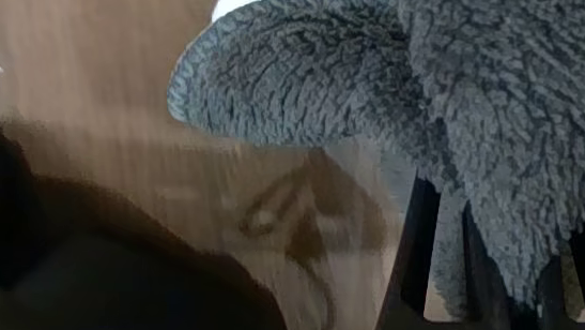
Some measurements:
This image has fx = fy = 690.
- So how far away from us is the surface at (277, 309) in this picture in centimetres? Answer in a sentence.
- From the viewpoint of this photo, the surface at (277, 309) is 59.5cm away.
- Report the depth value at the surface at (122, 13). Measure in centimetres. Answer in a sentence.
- The estimated depth of the surface at (122, 13) from the camera is 46.5cm.
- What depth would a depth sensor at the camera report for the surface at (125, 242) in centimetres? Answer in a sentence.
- From the viewpoint of this photo, the surface at (125, 242) is 58.2cm away.
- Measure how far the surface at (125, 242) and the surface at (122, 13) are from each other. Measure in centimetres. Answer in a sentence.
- The distance from the surface at (125, 242) to the surface at (122, 13) is 19.7cm.
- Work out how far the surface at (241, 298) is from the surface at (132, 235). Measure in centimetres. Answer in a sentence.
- Measured point to point, the surface at (241, 298) and the surface at (132, 235) are 9.9cm apart.
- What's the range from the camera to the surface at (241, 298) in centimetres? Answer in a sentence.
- The surface at (241, 298) has a depth from the camera of 58.6cm.
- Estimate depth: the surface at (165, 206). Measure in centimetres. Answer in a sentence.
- From where the picture was taken, the surface at (165, 206) is about 55.4cm away.
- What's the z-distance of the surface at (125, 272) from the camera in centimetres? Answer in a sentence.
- In camera coordinates, the surface at (125, 272) has a depth of 52.3cm.
